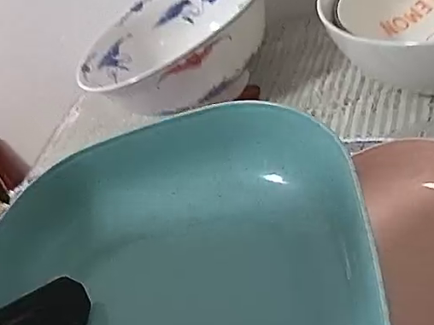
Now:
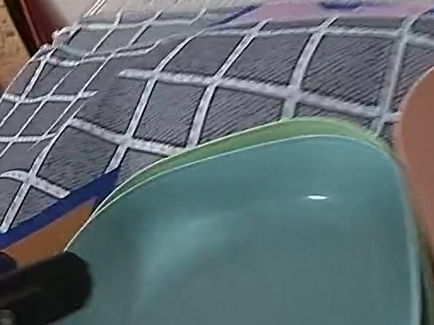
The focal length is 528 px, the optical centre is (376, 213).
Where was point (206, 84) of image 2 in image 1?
hidden
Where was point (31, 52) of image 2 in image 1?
[0, 197]
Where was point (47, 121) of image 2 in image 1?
hidden
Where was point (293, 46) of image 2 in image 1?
hidden
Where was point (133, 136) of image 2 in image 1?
hidden
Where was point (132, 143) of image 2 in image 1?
hidden
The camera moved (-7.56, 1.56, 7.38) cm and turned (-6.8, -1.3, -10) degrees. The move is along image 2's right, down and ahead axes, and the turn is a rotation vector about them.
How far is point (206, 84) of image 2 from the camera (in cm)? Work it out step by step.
Same point in image 1: hidden, so can't triangulate
Depth by eye ≈ 24.9 cm
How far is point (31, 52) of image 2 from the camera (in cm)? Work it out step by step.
Same point in image 1: (0, 197)
Lens distortion: too large to triangulate
Depth by eye ≈ 61.2 cm
